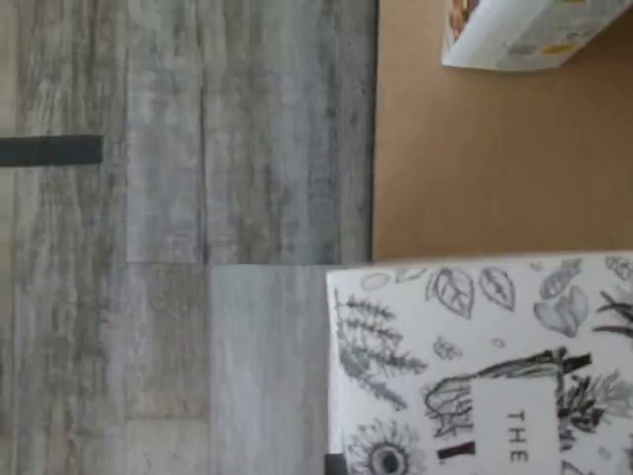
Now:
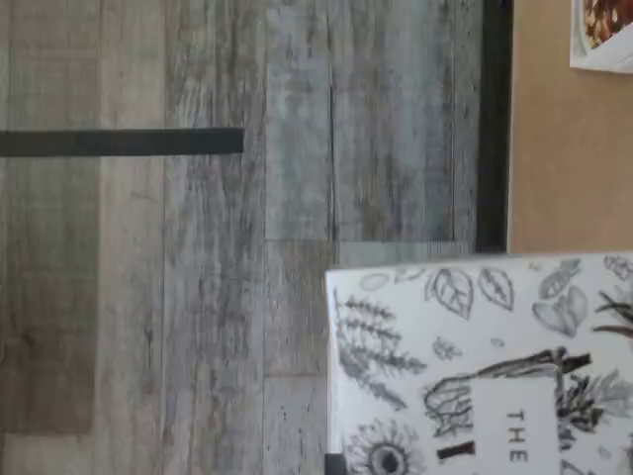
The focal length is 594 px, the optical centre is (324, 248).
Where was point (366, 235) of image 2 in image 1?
[241, 257]
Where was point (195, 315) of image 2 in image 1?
[48, 348]
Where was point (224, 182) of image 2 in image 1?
[80, 197]
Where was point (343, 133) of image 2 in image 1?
[215, 141]
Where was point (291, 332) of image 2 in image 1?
[156, 368]
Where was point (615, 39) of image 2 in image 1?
[472, 29]
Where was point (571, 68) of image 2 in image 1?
[444, 66]
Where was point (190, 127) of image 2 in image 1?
[43, 134]
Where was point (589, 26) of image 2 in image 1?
[450, 15]
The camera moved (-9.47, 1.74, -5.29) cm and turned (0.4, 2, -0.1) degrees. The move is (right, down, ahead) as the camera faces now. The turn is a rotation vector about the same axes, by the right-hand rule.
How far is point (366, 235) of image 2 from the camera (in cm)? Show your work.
Same point in image 1: (241, 257)
Lens distortion: small
With the camera's turn undone = (241, 257) rotated by (-0.4, -2, 0.1) degrees = (220, 261)
Disparity in x = 220 − 366 = -146 px
Pixels from centre = 220 − 324 = -104 px
Depth = (focal length × move right − pixels from centre × move ahead) / disparity = (594 × (-9.47) − (-104) × (-5.29)) / (-146) = (-5625.18 − 550.16) / (-146) = -6175.34 / (-146) = 42.3 cm
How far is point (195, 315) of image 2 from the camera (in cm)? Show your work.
Same point in image 1: (48, 348)
Lens distortion: small
With the camera's turn undone = (48, 348) rotated by (-0.4, -2, 0.1) degrees = (22, 354)
Disparity in x = 22 − 195 = -173 px
Pixels from centre = 22 − 324 = -302 px
Depth = (focal length × move right − pixels from centre × move ahead) / disparity = (594 × (-9.47) − (-302) × (-5.29)) / (-173) = (-5625.18 − 1597.58) / (-173) = -7222.76 / (-173) = 41.8 cm
